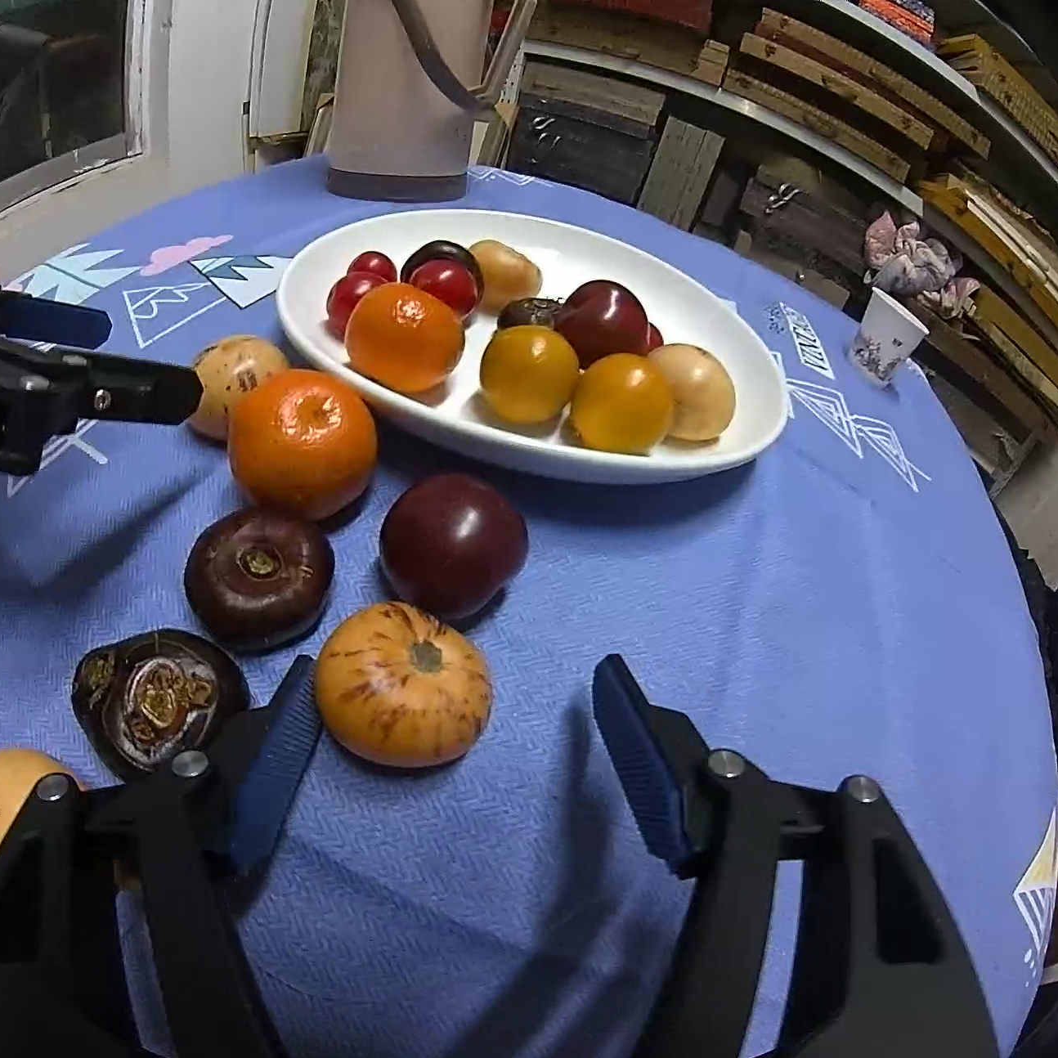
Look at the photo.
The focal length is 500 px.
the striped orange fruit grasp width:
1.5 inches.
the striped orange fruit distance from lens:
3.9 inches.
